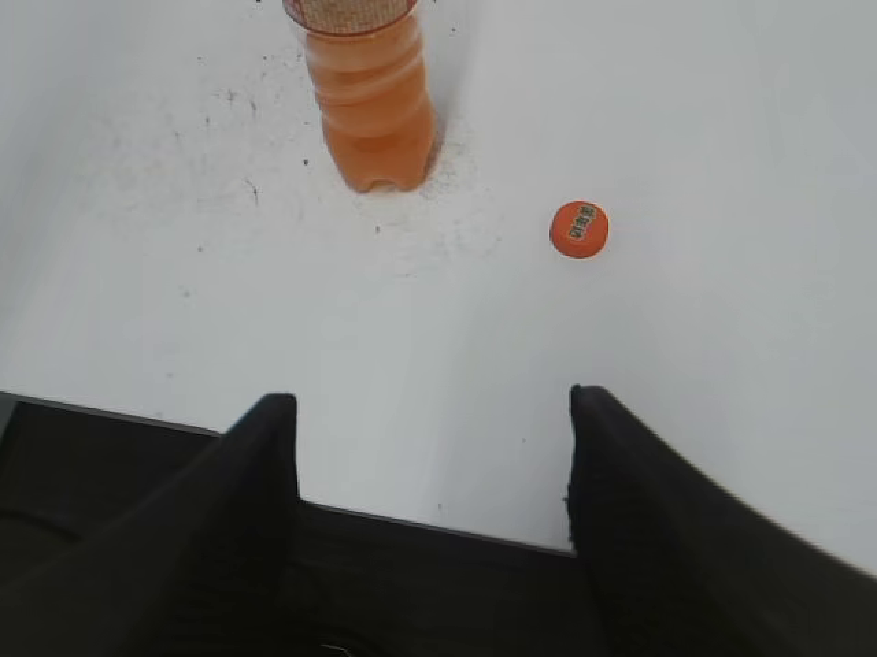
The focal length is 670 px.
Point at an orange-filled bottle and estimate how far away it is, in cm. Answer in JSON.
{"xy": [363, 44], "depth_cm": 28.0}
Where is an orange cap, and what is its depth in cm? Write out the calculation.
Location: (580, 229)
Edge pixels: (580, 201), (580, 258)
Size in pixels = 258 − 201 = 57 px
Actual size ≈ 3.0 cm
Depth = focal length × actual size ÷ size in pixels = 670 × 3.0 ÷ 57 = 35.3 cm
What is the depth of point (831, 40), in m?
0.40
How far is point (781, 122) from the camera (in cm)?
37.8
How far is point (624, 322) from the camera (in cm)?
32.9
